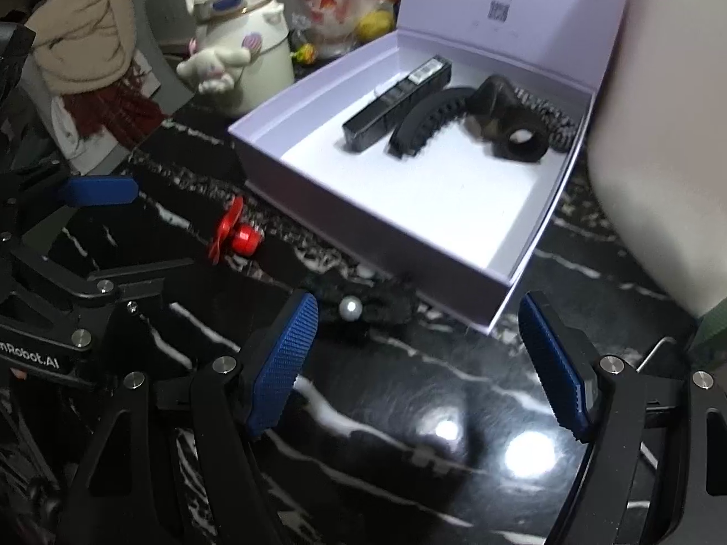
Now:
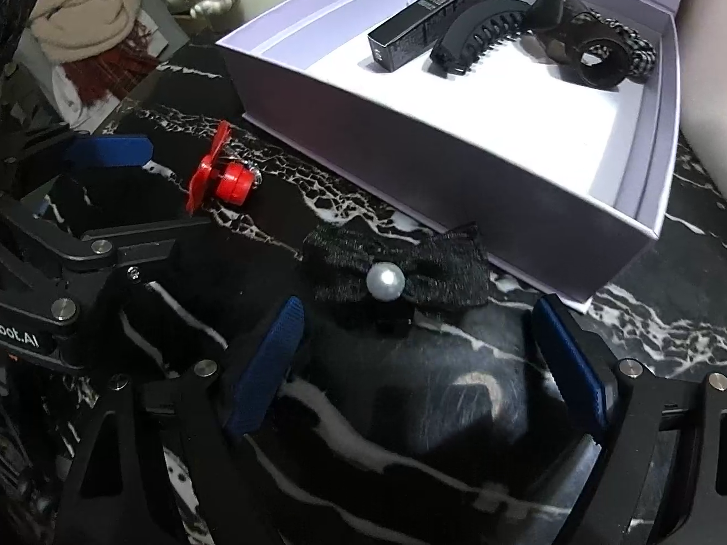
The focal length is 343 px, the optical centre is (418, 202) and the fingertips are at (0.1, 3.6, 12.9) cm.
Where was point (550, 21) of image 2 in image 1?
[485, 110]
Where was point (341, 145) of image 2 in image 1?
[320, 216]
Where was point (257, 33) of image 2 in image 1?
[255, 121]
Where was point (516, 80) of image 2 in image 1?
[454, 161]
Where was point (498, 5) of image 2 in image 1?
[445, 95]
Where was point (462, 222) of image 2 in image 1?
[401, 272]
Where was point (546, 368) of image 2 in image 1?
[460, 370]
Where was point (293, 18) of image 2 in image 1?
[282, 107]
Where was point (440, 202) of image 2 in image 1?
[388, 259]
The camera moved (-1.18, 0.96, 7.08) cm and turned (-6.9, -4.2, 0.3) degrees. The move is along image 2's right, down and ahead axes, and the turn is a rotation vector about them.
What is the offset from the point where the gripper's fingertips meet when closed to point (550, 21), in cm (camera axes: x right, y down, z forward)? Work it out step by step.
Same point in image 1: (485, 110)
Lens distortion: too large to triangulate
Depth by eye: about 19.2 cm
Right of the camera: about 8.8 cm
Down from the camera: about -12.1 cm
From the fingertips = (right, down, depth) - fingertips = (8.8, -12.1, 19.2) - (0.1, 3.6, 12.9) = (8.7, -15.7, 6.3) cm
If I closed now, would that point be between the fingertips? no
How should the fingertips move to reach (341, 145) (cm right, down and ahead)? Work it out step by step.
Same point in image 1: (320, 216)
Lens distortion: too large to triangulate
Depth by eye: about 14.8 cm
Right of the camera = (x - centre x) * depth / focal length = (341 - 418) * 14.8 / 343 = -3.3 cm
Down from the camera = (y - centre y) * depth / focal length = (145 - 202) * 14.8 / 343 = -2.5 cm
From the fingertips = (right, down, depth) - fingertips = (-3.3, -2.5, 14.8) - (0.1, 3.6, 12.9) = (-3.4, -6.1, 1.9) cm
If I closed now, would that point be between the fingertips? no
